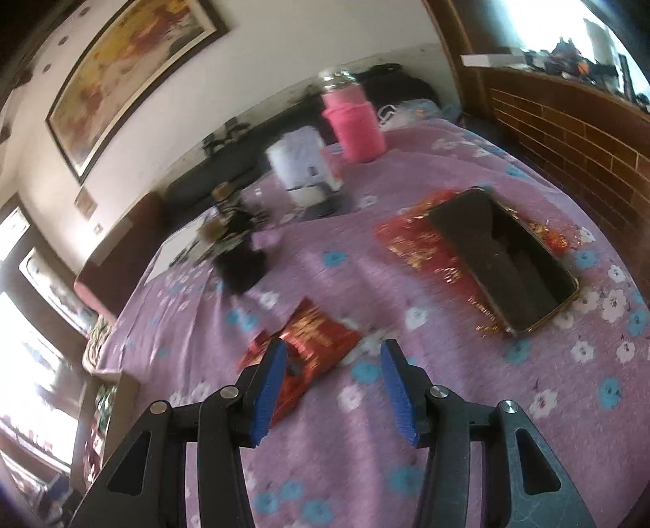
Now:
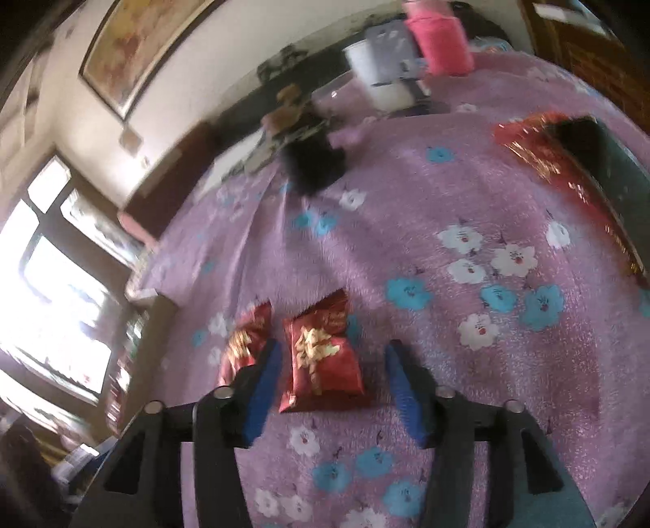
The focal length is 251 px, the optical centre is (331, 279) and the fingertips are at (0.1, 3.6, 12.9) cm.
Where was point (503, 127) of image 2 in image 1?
[387, 225]
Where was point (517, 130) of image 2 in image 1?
[401, 223]
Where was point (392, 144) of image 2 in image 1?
[299, 249]
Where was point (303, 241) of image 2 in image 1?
[234, 335]
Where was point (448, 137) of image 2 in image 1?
[343, 239]
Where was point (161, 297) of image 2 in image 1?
[126, 375]
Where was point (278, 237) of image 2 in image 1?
[216, 330]
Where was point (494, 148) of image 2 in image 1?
[377, 246]
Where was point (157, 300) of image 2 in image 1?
[122, 377]
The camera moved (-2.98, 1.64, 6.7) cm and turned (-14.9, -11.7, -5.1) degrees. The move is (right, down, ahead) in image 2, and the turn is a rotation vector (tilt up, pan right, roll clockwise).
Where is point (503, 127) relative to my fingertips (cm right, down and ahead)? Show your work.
Same point in image 1: (387, 225)
Lens distortion: too large to triangulate
Estimated depth ≈ 14.0 cm
Right of the camera ≈ 14.1 cm
Down from the camera ≈ -12.5 cm
From the fingertips = (right, down, depth) - fingertips = (14.1, -12.5, 14.0) - (0.1, 3.6, 12.9) = (14.0, -16.1, 1.1) cm
Is that point where the fingertips would close? no
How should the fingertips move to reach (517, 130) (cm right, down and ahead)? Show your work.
Same point in image 1: (401, 223)
Lens distortion: too large to triangulate
Estimated depth ≈ 13.5 cm
Right of the camera ≈ 15.3 cm
Down from the camera ≈ -12.2 cm
From the fingertips = (right, down, depth) - fingertips = (15.3, -12.2, 13.5) - (0.1, 3.6, 12.9) = (15.2, -15.8, 0.6) cm
Is that point where the fingertips would close? no
